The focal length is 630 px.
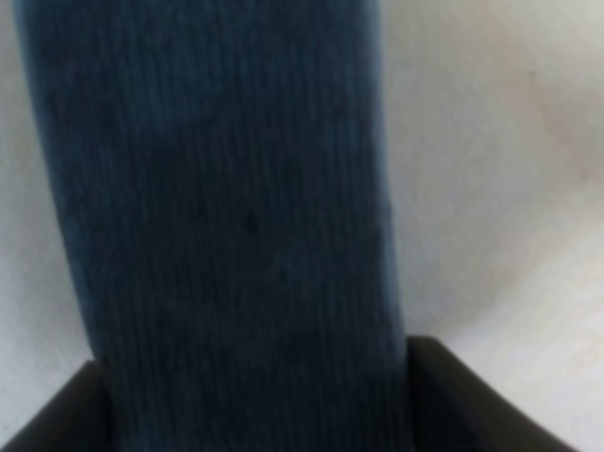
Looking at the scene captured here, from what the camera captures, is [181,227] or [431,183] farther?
[431,183]

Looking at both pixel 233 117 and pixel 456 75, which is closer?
pixel 233 117

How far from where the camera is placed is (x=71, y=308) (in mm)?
131

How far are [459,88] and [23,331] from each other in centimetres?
10.1

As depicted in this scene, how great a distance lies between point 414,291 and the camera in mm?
133

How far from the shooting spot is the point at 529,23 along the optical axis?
123 mm

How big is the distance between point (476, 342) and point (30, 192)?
97 millimetres

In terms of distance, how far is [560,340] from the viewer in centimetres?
13.6

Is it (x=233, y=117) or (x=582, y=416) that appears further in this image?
(x=582, y=416)

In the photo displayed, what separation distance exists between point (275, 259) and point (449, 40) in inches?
2.22

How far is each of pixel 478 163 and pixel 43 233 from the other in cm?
8.8

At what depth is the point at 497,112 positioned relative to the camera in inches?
4.97

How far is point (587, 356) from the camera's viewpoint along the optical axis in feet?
0.451

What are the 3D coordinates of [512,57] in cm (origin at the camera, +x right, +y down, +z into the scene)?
(4.1, -3.3, 12.4)

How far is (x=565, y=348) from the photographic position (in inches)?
5.39

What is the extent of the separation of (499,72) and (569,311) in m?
0.053

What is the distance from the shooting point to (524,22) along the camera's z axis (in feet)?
0.404

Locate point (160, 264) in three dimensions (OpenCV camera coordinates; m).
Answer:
(-0.023, 0.006, 0.103)

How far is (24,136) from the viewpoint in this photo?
124mm

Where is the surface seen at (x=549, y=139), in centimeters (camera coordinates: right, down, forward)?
(5.0, -1.8, 12.8)
